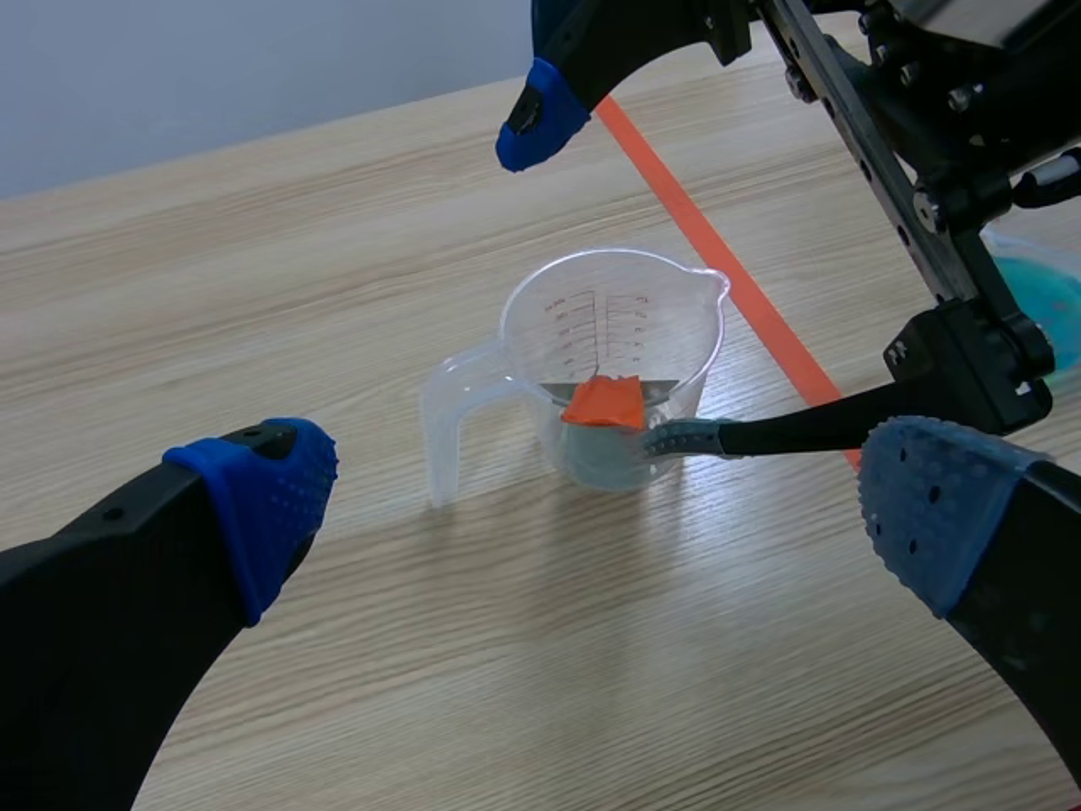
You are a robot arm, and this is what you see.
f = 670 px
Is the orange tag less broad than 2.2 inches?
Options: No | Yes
Yes
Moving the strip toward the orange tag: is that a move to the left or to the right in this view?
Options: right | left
left
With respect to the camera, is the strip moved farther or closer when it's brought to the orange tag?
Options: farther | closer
closer
